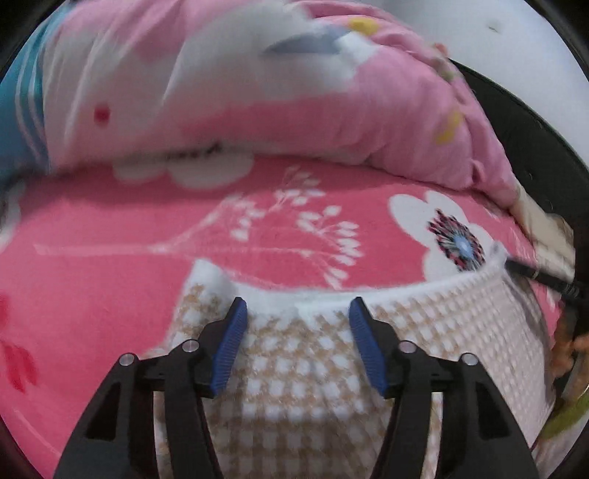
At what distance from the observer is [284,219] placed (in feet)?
0.730

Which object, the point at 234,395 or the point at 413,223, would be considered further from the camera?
the point at 413,223

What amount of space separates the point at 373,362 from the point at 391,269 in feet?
0.486

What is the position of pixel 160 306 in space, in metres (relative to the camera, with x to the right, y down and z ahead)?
(-0.099, 0.043, 0.141)

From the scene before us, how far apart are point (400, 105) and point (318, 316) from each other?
0.264 metres

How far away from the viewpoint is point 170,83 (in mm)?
132

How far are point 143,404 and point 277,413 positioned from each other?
0.226 feet

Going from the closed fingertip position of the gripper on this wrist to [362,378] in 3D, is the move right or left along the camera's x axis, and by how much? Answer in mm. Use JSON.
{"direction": "right", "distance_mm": 39}

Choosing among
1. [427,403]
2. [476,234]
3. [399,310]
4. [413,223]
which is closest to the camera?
[427,403]

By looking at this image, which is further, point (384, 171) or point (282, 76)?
point (384, 171)

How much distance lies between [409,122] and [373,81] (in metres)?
0.083

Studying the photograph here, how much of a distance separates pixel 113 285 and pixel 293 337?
5.80 inches

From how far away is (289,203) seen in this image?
9.34 inches

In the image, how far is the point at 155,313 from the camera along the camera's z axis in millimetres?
137

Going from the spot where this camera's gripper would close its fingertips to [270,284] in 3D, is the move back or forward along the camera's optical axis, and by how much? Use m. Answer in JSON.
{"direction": "forward", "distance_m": 0.046}

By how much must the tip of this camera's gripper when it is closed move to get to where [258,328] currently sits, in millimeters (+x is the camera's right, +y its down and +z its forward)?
(-22, 15, 2)

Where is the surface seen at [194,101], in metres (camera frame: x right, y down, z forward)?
(-0.088, -0.129, 0.154)

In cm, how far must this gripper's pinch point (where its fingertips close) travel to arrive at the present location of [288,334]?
1.8

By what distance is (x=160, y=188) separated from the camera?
21.7cm

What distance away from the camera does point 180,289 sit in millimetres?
155

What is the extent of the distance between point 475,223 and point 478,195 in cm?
16.0

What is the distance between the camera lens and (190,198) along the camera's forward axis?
0.714ft

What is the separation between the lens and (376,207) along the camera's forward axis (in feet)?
0.878

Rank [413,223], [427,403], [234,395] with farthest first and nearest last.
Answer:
[413,223] → [234,395] → [427,403]

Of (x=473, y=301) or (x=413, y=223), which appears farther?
(x=413, y=223)

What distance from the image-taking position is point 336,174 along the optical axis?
0.956 feet

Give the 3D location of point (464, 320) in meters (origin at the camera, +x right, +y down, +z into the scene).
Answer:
(0.155, 0.066, 0.156)
